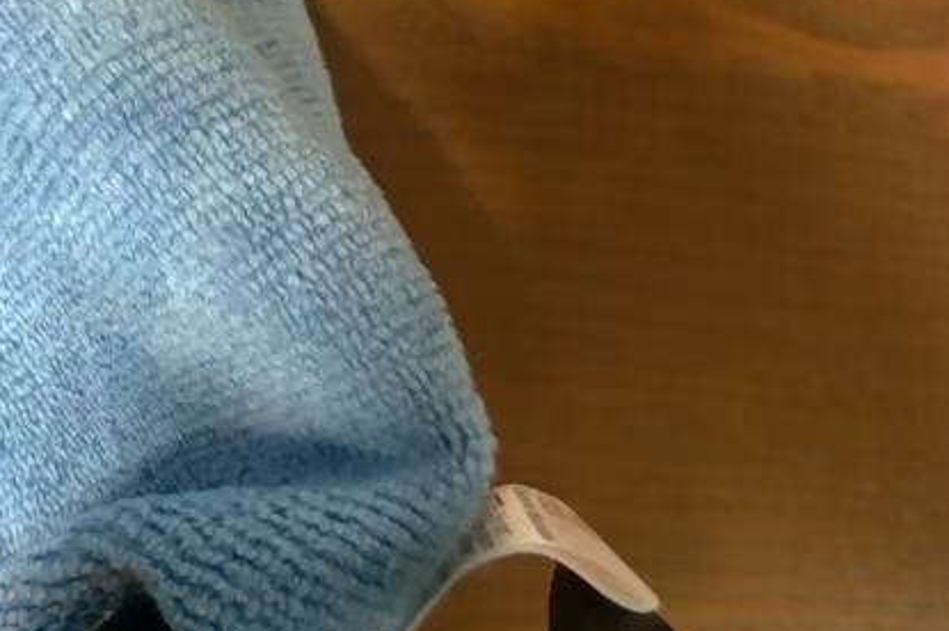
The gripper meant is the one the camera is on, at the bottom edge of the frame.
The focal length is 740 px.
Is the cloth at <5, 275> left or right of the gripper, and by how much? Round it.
6 centimeters to the left

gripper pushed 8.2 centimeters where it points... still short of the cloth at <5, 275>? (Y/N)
N

